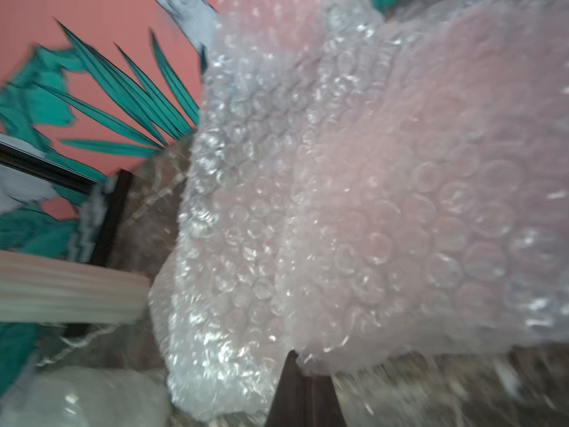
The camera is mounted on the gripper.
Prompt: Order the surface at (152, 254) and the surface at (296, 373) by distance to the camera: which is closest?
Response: the surface at (296, 373)

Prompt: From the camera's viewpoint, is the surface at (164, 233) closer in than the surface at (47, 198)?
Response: yep

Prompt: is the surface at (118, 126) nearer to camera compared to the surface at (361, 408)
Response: nope

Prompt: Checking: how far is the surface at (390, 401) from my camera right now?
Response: 5.6 inches

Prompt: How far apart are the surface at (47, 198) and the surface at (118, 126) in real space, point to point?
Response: 11.2 inches

